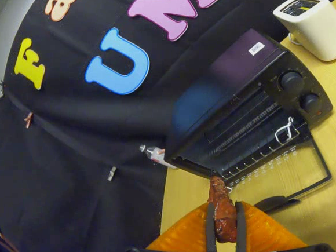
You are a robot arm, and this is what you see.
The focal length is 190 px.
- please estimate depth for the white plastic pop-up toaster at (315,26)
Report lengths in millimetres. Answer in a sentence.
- Along the camera's viewing axis, the white plastic pop-up toaster at (315,26) is 257 mm out.
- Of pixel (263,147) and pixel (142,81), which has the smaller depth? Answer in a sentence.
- In this photo, of pixel (263,147) and pixel (142,81), the one closer to the camera is pixel (263,147).
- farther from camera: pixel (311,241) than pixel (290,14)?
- no
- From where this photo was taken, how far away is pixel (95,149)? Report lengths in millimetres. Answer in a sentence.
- The photo places pixel (95,149) at a depth of 1061 mm.
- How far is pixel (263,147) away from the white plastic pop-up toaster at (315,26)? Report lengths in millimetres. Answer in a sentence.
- Between pixel (263,147) and the white plastic pop-up toaster at (315,26), the distance is 334 mm.
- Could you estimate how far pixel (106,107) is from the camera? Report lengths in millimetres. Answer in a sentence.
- From where the picture was taken, pixel (106,107) is about 1005 mm away.
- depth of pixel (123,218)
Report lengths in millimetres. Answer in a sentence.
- The distance from the camera to pixel (123,218) is 806 mm.
